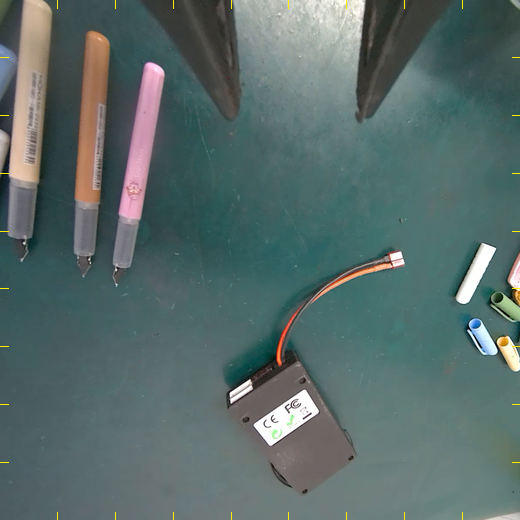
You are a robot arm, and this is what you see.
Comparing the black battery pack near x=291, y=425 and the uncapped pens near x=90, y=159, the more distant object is the black battery pack.
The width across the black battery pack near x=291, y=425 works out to 6.7 cm.
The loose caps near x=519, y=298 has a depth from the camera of 31.9 cm.
